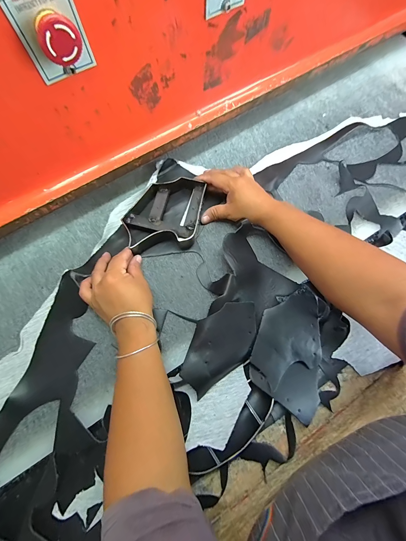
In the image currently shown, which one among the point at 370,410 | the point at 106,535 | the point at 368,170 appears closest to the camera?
the point at 106,535

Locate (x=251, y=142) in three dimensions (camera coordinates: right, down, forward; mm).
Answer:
(97, -259, 494)

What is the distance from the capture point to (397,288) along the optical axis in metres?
0.279

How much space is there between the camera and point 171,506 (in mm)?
227

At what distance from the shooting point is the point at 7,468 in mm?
316

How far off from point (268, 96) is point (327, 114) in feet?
0.508

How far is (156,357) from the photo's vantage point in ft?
1.064

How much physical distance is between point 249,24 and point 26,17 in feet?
0.927

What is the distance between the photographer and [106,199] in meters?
0.445

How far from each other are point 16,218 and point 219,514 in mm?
500

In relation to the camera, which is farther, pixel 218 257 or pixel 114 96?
pixel 218 257

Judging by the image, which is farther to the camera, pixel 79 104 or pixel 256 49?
pixel 256 49

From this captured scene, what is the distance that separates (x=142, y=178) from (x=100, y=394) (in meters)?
0.369

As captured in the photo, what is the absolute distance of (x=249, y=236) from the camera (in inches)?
16.95

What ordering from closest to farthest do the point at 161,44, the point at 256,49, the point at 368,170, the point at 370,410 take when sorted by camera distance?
1. the point at 161,44
2. the point at 370,410
3. the point at 256,49
4. the point at 368,170

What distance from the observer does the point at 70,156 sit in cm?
35.0

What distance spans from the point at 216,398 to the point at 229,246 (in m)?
0.232

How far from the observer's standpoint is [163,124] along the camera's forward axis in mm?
400

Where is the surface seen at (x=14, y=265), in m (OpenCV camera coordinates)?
(-0.313, -0.009, 0.405)

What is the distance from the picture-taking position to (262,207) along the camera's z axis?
1.248 feet

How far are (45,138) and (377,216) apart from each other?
1.780ft

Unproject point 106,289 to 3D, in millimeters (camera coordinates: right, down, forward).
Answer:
(-130, 25, 329)

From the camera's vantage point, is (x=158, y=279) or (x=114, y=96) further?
(x=158, y=279)
